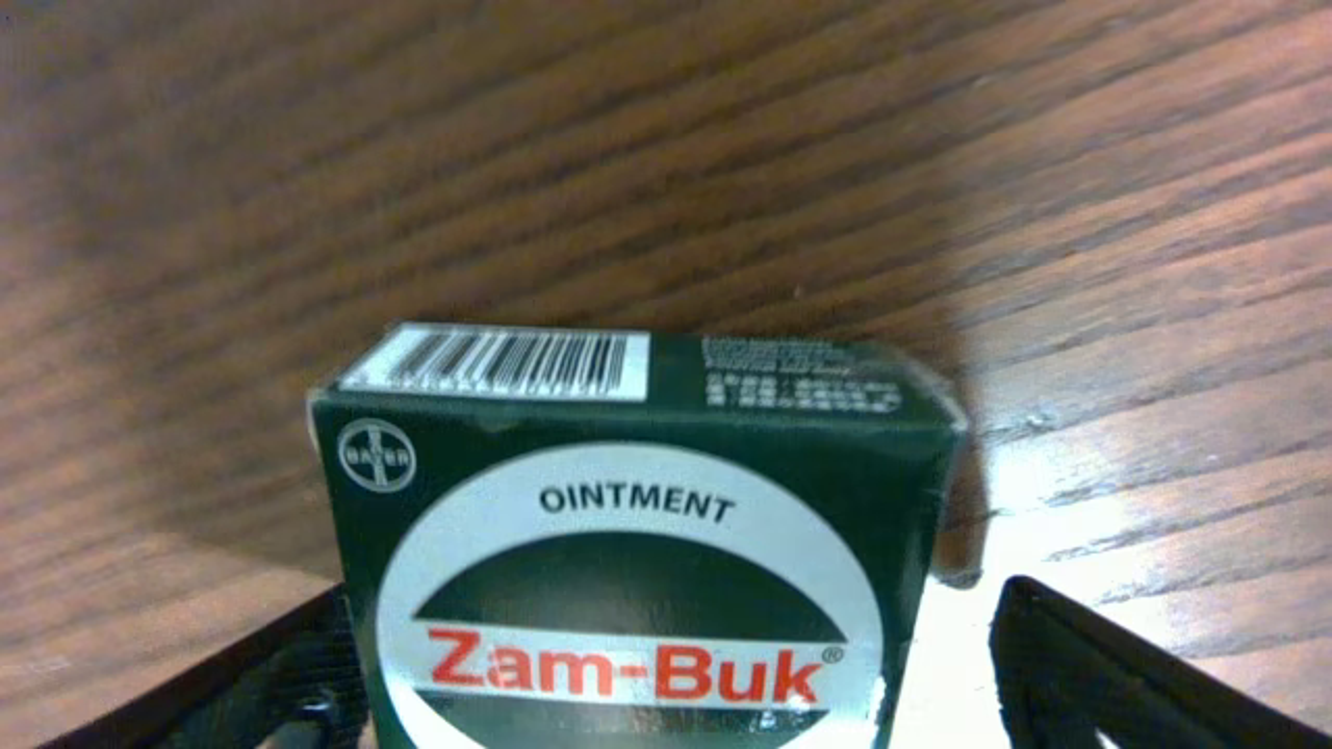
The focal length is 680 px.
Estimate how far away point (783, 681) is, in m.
0.072
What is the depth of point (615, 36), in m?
0.075
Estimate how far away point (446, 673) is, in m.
0.073
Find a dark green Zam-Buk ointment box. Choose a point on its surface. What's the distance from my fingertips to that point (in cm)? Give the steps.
Where the fingertips would meet: at (665, 614), depth ~ 9.5 cm
Dark green Zam-Buk ointment box: at (639, 502), depth ~ 6.4 cm
Forward = object depth - fingertip depth = 6.4 - 9.5 = -3.1 cm
Right of the fingertips ~ -0.2 cm
Down from the fingertips ~ -2.2 cm
Total distance = sqrt(forward**2 + right**2 + down**2) = sqrt((-3.1)**2 + (-0.2)**2 + (-2.2)**2) = 3.8 cm
